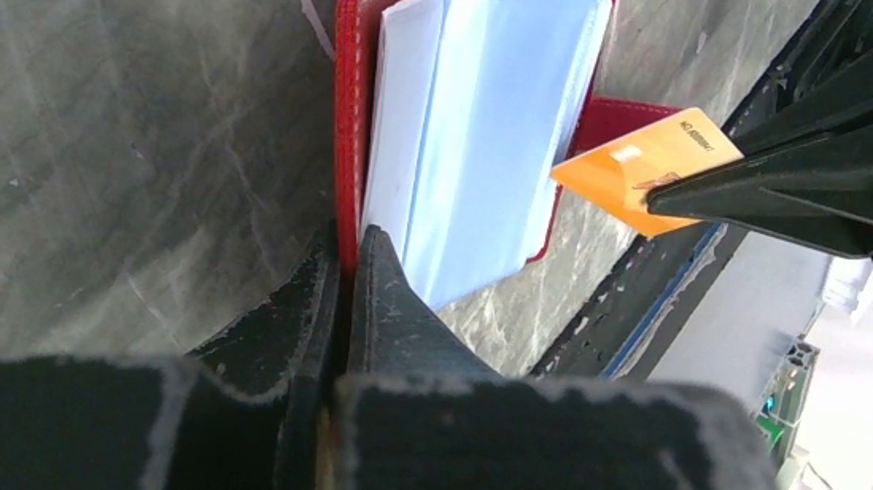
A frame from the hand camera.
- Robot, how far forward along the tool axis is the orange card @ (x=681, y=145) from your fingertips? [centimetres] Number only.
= 7.1
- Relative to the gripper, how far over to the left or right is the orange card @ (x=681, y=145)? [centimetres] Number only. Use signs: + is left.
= -10.5
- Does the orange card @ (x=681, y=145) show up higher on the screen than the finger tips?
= yes
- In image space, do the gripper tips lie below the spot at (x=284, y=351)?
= no
